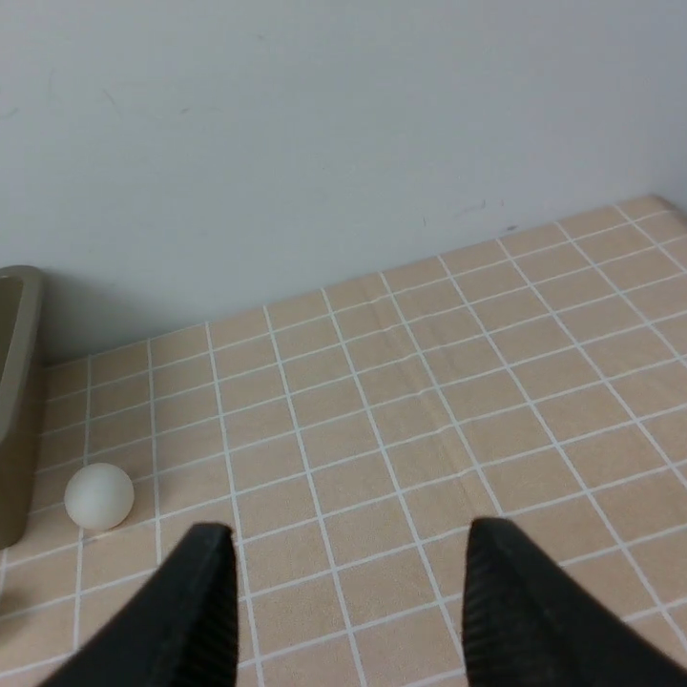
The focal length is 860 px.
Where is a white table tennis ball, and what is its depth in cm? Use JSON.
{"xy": [97, 499], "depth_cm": 50.9}
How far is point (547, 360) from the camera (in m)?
0.56
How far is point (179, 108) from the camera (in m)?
0.60
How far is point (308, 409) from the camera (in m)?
0.58
